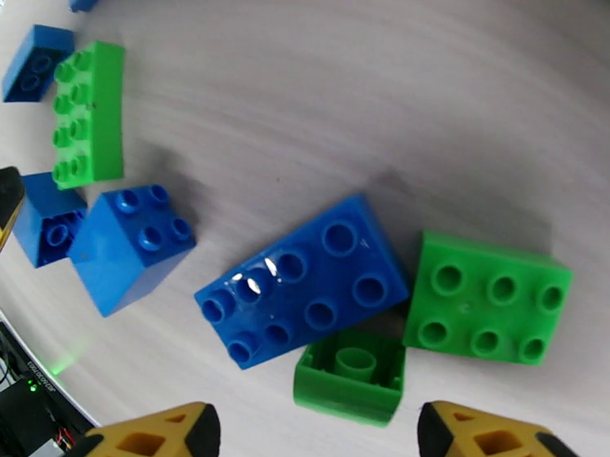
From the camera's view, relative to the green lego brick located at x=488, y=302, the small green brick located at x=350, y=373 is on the left.
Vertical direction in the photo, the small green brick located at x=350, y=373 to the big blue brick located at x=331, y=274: up.
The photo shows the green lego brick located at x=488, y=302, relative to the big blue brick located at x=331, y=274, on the right.
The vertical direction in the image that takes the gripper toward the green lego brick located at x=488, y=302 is up.
